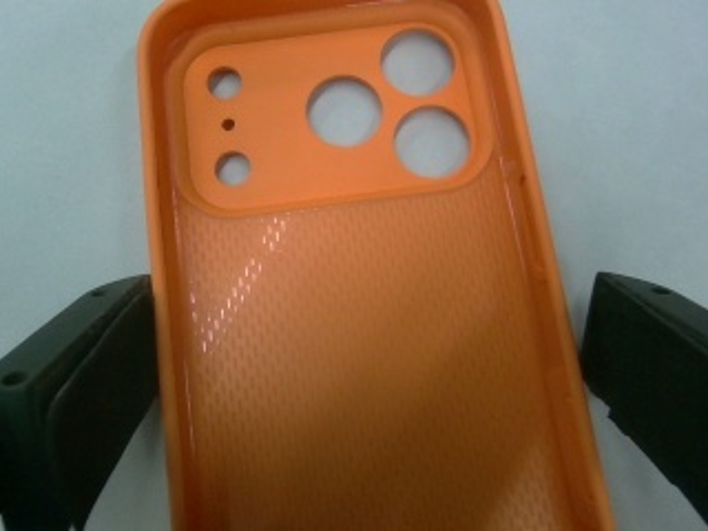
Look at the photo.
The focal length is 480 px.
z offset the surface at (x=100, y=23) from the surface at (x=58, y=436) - 53 mm
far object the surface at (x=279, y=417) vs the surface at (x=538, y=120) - the surface at (x=538, y=120)
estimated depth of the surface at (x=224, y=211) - 91 mm
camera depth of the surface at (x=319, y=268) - 90 mm
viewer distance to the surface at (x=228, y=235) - 90 mm
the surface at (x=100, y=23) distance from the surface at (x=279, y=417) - 101 mm
